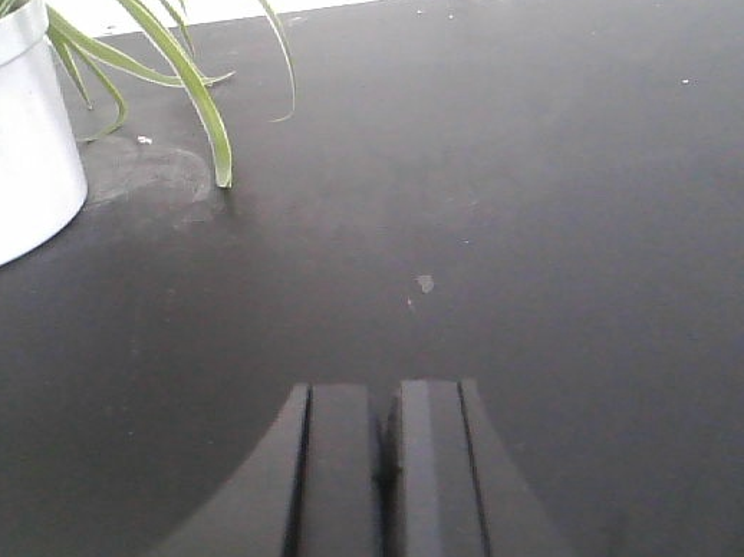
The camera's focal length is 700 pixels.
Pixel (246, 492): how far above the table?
About 15.0 cm.
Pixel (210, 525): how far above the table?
About 15.3 cm.
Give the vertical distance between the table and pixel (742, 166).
About 0.0 cm.
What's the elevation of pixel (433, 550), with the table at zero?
About 14.8 cm.
